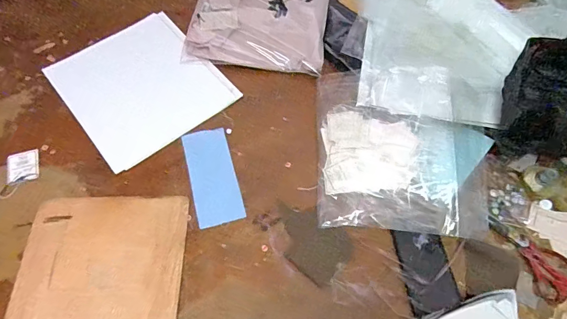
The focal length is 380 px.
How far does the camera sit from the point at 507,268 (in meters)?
0.605

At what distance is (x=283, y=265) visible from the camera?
61.2 cm

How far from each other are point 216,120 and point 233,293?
0.317 metres

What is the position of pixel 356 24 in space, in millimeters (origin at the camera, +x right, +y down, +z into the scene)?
(151, -280, 790)

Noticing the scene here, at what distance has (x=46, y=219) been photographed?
2.105 feet

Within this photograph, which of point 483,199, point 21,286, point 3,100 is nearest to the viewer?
point 21,286

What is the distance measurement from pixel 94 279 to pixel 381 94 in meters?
0.578

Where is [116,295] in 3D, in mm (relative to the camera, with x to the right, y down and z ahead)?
(-257, 209, 596)

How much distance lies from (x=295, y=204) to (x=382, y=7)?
1.546 feet

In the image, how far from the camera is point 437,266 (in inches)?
23.59

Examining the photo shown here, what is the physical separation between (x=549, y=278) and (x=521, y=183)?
0.531 ft

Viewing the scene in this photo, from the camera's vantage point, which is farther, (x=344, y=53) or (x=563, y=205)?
(x=344, y=53)

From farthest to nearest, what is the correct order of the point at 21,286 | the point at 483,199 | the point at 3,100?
the point at 3,100 → the point at 483,199 → the point at 21,286

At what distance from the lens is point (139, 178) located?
2.256 ft

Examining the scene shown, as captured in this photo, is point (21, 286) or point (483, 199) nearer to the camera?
point (21, 286)

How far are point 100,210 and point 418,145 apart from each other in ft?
1.844

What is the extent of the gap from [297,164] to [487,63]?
45.8 centimetres

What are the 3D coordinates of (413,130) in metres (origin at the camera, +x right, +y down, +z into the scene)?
(0.234, -0.053, 0.684)

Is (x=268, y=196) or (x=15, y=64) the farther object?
(x=15, y=64)

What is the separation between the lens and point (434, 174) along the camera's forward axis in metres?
0.638

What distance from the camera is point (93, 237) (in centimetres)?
63.6

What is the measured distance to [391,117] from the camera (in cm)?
70.1

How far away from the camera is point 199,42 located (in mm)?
802
